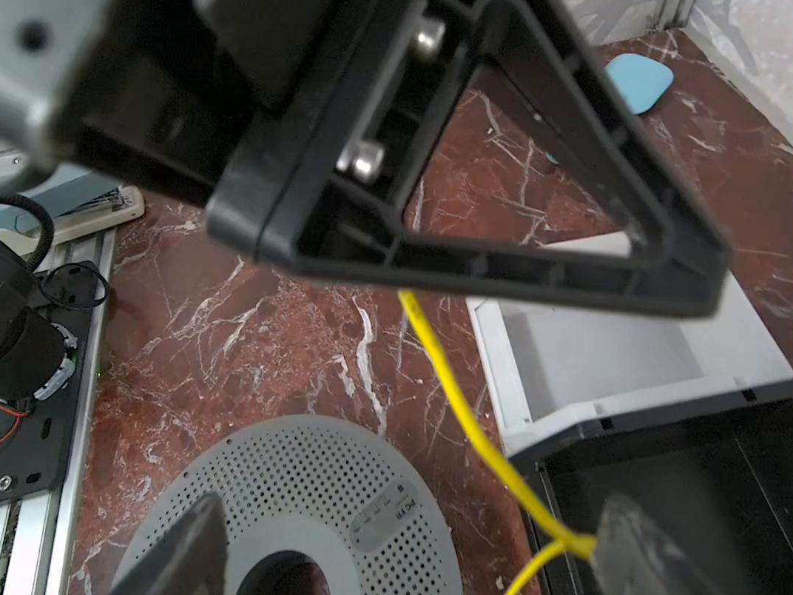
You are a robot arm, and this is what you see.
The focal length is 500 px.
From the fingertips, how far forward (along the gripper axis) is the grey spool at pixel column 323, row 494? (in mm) 142
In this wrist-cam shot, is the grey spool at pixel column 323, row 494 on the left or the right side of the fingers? left
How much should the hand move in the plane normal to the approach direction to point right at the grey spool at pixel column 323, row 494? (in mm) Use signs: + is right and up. [-48, -182]
